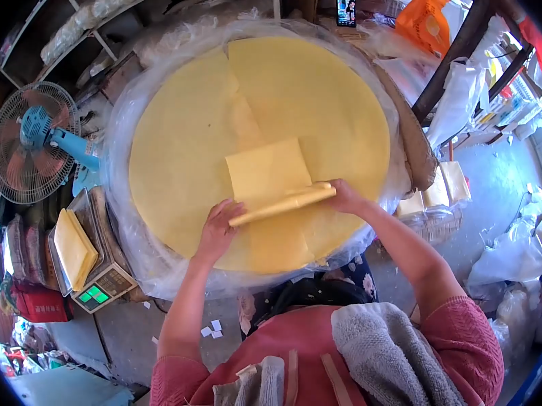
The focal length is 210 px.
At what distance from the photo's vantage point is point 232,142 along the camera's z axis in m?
0.55

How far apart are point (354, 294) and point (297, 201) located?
0.25 m

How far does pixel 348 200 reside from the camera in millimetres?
398

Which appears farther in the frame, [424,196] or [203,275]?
[424,196]

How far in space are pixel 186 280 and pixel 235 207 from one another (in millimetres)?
192

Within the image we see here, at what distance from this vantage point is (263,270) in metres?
0.46

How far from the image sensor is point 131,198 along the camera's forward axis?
51.9 centimetres

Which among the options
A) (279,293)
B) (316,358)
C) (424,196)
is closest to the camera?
(316,358)

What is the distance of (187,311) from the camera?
1.077 ft

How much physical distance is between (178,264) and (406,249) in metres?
0.50

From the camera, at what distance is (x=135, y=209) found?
506mm

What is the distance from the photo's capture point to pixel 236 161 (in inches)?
20.91

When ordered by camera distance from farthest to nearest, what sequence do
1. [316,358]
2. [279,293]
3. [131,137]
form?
[131,137] > [279,293] > [316,358]

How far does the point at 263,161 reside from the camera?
523 millimetres

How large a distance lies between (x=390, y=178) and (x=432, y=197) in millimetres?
517

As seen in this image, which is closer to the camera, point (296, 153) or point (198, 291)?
point (198, 291)

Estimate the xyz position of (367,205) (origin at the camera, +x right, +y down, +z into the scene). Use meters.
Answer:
(0.189, 0.004, 0.380)

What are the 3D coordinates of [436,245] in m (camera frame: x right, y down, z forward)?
(0.869, 0.220, 0.825)

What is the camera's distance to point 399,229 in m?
0.33

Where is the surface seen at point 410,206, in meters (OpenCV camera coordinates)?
(0.589, 0.014, 0.743)

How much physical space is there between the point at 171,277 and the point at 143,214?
0.651 feet

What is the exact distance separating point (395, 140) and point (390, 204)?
17.9 centimetres

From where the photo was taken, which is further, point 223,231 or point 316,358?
point 223,231
